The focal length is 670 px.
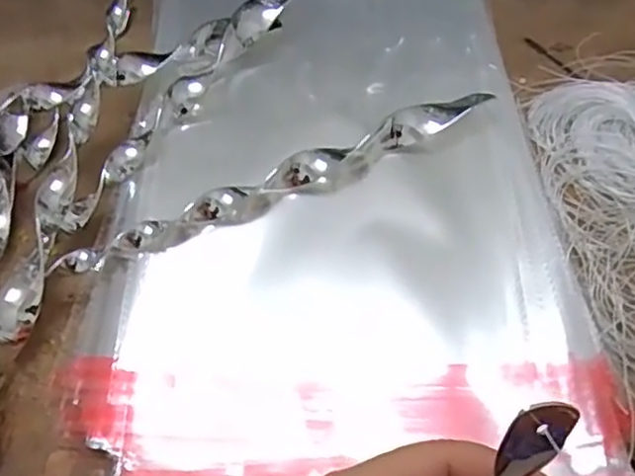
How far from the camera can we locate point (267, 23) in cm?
44.3

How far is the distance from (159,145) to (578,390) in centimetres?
27.7

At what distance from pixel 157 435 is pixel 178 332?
0.167 feet

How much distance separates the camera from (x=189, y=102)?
41.1cm

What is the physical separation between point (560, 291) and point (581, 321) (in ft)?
0.063

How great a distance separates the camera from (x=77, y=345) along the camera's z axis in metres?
0.335

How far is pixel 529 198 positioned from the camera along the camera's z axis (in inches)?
15.32

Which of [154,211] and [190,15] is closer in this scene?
[154,211]

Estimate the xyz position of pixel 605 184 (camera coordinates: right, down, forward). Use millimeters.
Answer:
(173, -32, 405)

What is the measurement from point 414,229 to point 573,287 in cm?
8.9

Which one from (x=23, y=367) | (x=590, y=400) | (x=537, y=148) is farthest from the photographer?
(x=537, y=148)

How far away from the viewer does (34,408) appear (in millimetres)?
325

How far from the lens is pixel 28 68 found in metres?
0.490

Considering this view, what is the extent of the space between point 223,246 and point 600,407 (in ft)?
0.675

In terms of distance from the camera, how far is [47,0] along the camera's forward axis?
53.2cm

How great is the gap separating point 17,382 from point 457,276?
0.760 feet

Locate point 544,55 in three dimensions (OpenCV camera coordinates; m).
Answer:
(0.162, -0.130, 0.481)

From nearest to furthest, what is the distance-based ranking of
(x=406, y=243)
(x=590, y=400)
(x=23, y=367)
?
1. (x=590, y=400)
2. (x=23, y=367)
3. (x=406, y=243)

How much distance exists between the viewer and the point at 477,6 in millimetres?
490

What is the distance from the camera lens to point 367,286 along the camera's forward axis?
363mm

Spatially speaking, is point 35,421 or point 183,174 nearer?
point 35,421

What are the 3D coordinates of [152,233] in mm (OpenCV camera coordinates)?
(-88, -2, 359)
